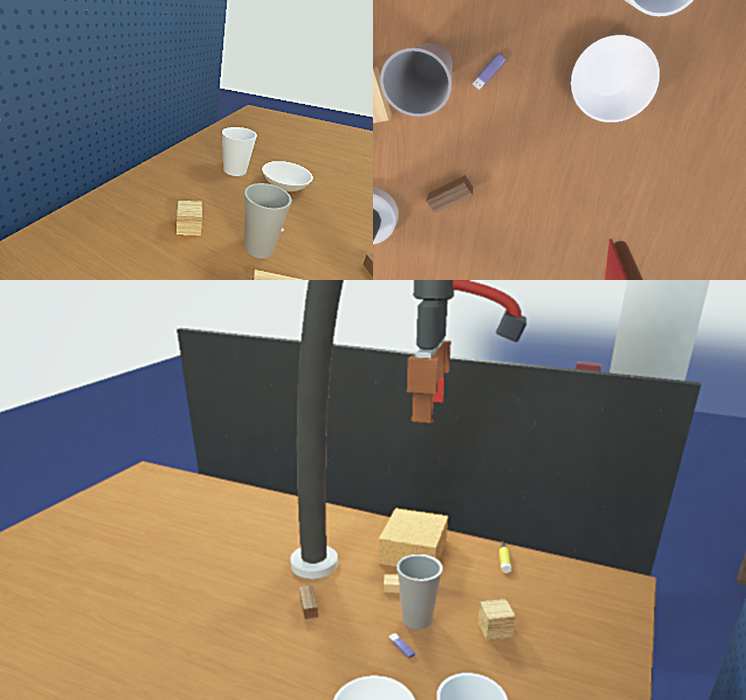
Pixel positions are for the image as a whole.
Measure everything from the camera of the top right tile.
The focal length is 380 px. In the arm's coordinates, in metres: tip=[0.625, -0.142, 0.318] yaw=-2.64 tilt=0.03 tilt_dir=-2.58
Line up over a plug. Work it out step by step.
Plug: at (489, 70)
Going straight down, the gripper lands at: (490, 50)
Gap right in the image ≈ -0.001 m
Gap up in the image ≈ -0.025 m
Image right, in the arm's axes = (cos(yaw), sin(yaw)) = (cos(-2.64), sin(-2.64)) = (-0.877, -0.481)
Image up, in the arm's axes = (-sin(yaw), cos(yaw)) = (0.481, -0.877)
Move = gap right × image right + gap up × image up = -0.001 × (-0.877, -0.481) + (-0.025) × (0.481, -0.877) = (-0.011, 0.022) m
Target = tip + move = (0.625, -0.142) + (-0.011, 0.022) = (0.614, -0.120) m
Distance to move = √((-0.011)² + 0.022²) = 0.025 m
Lined up before moving (within 0.02 m)? 0.025 ≥ 0.02, so no
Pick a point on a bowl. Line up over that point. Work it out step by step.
Bowl: at (614, 78)
Going straight down, the gripper lands at: (490, 50)
Gap right in the image ≈ 0.164 m
Gap up in the image ≈ -0.035 m
Image right, in the arm's axes = (cos(yaw), sin(yaw)) = (cos(-2.64), sin(-2.64)) = (-0.877, -0.481)
Image up, in the arm's axes = (-sin(yaw), cos(yaw)) = (0.481, -0.877)
Move = gap right × image right + gap up × image up = 0.164 × (-0.877, -0.481) + (-0.035) × (0.481, -0.877) = (-0.161, -0.048) m
Target = tip + move = (0.625, -0.142) + (-0.161, -0.048) = (0.464, -0.190) m
Distance to move = √((-0.161)² + (-0.048)²) = 0.168 m
Lined up before moving (within 0.02 m)? 0.168 ≥ 0.02, so no
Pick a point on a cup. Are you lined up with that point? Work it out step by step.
Cup: at (418, 79)
Going straight down, the gripper lands at: (490, 50)
Gap right in the image ≈ -0.090 m
Gap up in the image ≈ -0.034 m
Image right, in the arm's axes = (cos(yaw), sin(yaw)) = (cos(-2.64), sin(-2.64)) = (-0.877, -0.481)
Image up, in the arm's axes = (-sin(yaw), cos(yaw)) = (0.481, -0.877)
Move = gap right × image right + gap up × image up = -0.090 × (-0.877, -0.481) + (-0.034) × (0.481, -0.877) = (0.063, 0.073) m
Target = tip + move = (0.625, -0.142) + (0.063, 0.073) = (0.688, -0.069) m
Distance to move = √(0.063² + 0.073²) = 0.096 m
Lined up (within 0.02 m)? 0.096 ≥ 0.02, so no
